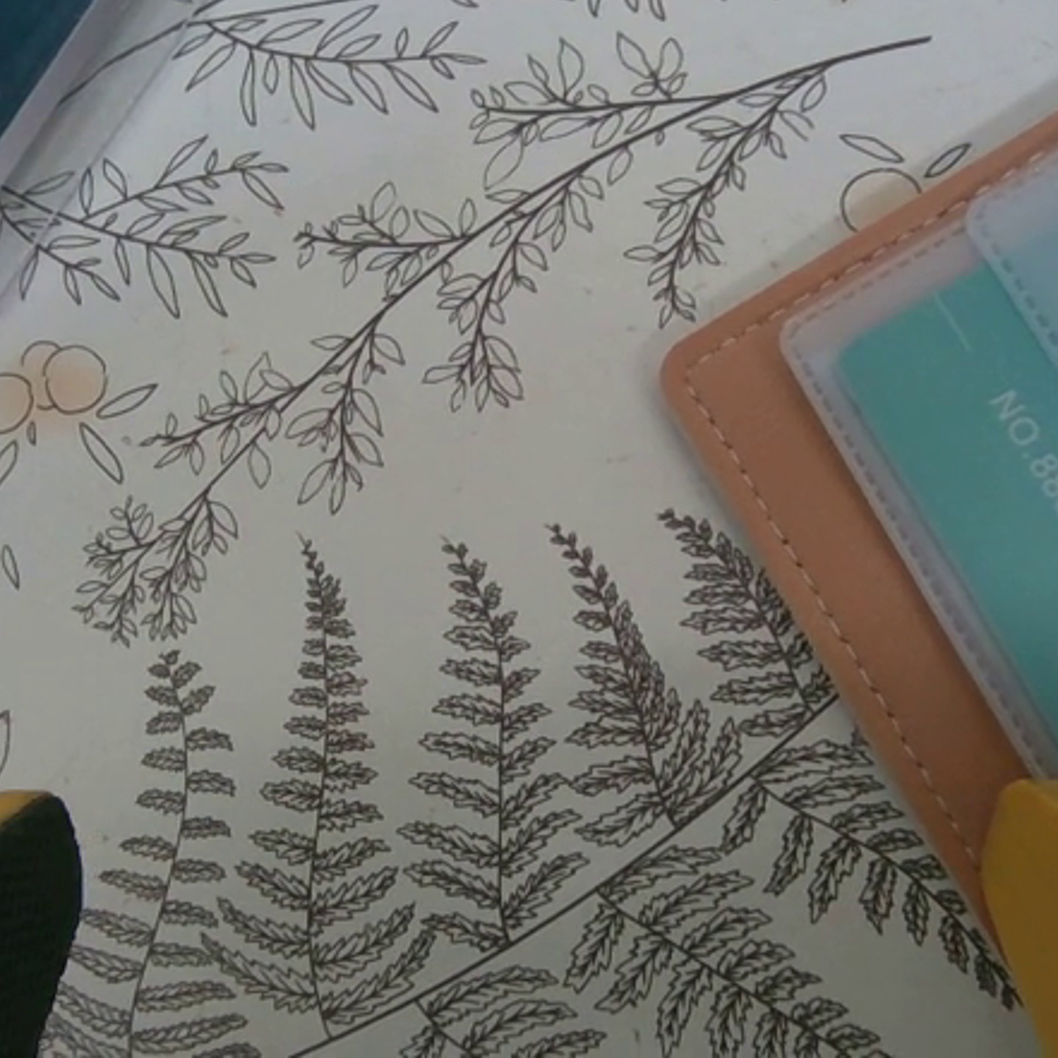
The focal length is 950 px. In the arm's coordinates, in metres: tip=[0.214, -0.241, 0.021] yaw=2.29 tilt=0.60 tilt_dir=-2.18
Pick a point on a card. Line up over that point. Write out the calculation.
Card: at (1044, 555)
Spot straight below the gripper: (548, 806)
Gap right in the image ~ 0.051 m
Gap up in the image ~ 0.027 m
Image right, in the arm's axes = (cos(yaw), sin(yaw)) = (cos(2.29), sin(2.29)) = (-0.659, 0.752)
Image up, in the arm's axes = (-sin(yaw), cos(yaw)) = (-0.752, -0.659)
Move = gap right * image right + gap up * image up = 0.051 * (-0.659, 0.752) + 0.027 * (-0.752, -0.659) = (-0.054, 0.021) m
Target = tip + move = (0.214, -0.241) + (-0.054, 0.021) = (0.160, -0.220) m
Distance to move = sqrt((-0.054)**2 + 0.021**2) = 0.058 m
Lined up already (within 0.02 m)? 0.058 >= 0.02, so no
